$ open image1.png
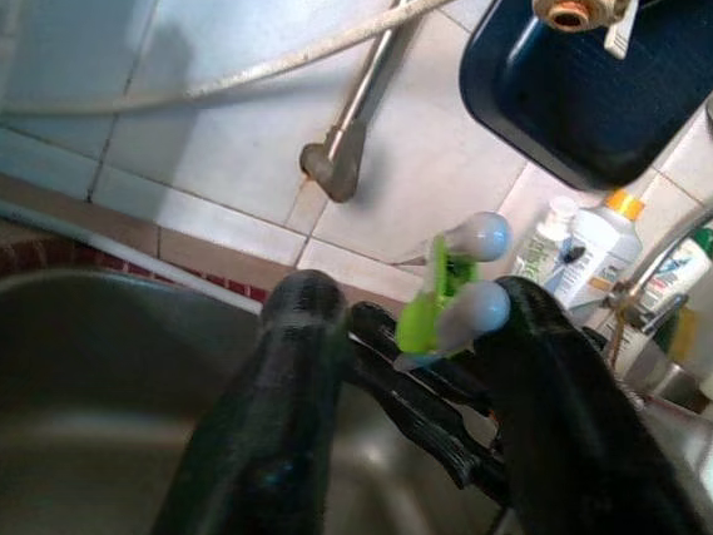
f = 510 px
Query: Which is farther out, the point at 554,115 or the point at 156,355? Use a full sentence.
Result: Of the two, the point at 554,115 and the point at 156,355, the farther is the point at 554,115.
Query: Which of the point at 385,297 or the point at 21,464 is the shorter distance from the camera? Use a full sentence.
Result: Out of the point at 385,297 and the point at 21,464, closest to the camera is the point at 21,464.
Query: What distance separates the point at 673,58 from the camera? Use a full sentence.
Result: Seen from the camera, the point at 673,58 lies at a depth of 48.4 cm.
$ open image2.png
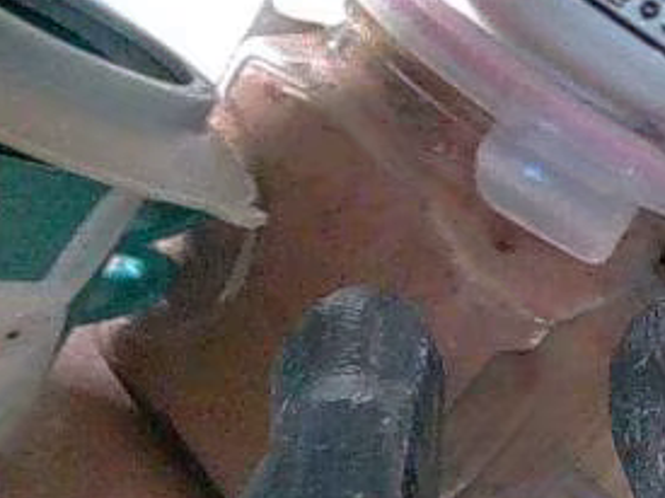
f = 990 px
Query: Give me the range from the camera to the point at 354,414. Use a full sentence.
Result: Measured from the camera, the point at 354,414 is 7.6 cm away.
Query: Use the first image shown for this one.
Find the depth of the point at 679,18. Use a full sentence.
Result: From the lens, the point at 679,18 is about 46.1 cm away.
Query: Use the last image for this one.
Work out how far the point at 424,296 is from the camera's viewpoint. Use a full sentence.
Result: Seen from the camera, the point at 424,296 lies at a depth of 22.0 cm.
